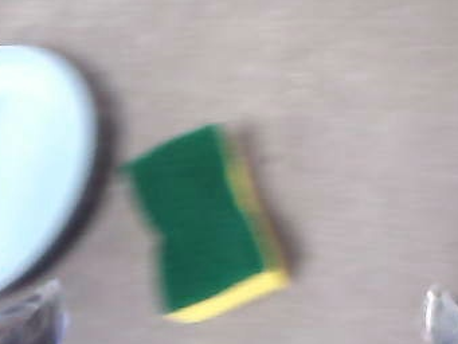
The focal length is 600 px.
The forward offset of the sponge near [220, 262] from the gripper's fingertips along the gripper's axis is 17.1 cm.
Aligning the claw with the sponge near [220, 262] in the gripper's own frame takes 1.4 cm to the left and 8.2 cm down.
